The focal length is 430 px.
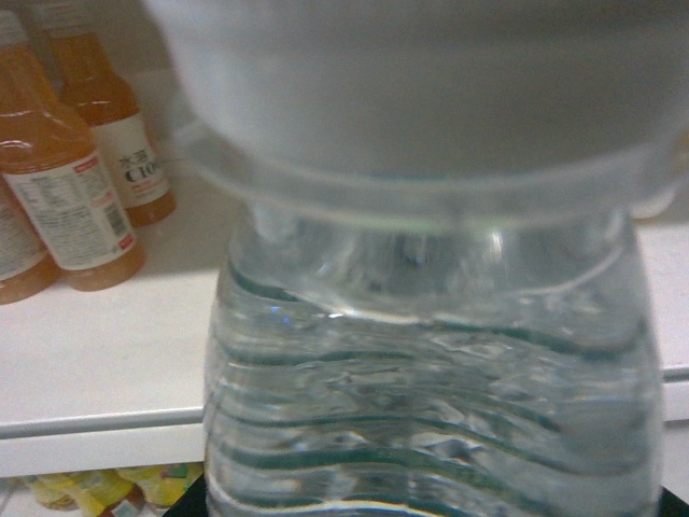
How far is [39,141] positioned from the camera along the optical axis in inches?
11.34

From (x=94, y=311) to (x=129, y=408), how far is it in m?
0.114

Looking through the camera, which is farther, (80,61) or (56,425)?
(80,61)

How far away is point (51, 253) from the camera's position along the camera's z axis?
337 mm

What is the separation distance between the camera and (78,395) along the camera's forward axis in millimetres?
264

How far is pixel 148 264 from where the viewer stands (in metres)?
0.375

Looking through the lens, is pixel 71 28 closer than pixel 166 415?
No

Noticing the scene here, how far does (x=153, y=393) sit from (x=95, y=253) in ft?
0.458

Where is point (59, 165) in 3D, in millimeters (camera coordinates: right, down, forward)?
(-201, -68, 296)

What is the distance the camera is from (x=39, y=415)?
25.3cm

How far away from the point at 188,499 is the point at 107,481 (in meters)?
0.465

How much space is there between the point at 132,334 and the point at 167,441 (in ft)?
0.296

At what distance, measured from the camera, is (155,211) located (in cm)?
43.0

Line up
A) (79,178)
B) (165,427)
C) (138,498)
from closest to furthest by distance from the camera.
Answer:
1. (165,427)
2. (79,178)
3. (138,498)

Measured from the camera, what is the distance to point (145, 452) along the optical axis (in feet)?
0.832

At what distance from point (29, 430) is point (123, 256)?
0.145 m

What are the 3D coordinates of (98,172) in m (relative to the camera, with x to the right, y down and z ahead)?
(-0.189, -0.068, 0.323)

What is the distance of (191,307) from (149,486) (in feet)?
0.758

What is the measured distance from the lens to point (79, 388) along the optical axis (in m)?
0.268

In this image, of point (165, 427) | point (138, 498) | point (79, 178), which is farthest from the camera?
point (138, 498)

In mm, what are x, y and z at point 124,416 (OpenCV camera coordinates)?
(-131, 89, 247)

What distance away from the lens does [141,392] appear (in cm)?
26.0
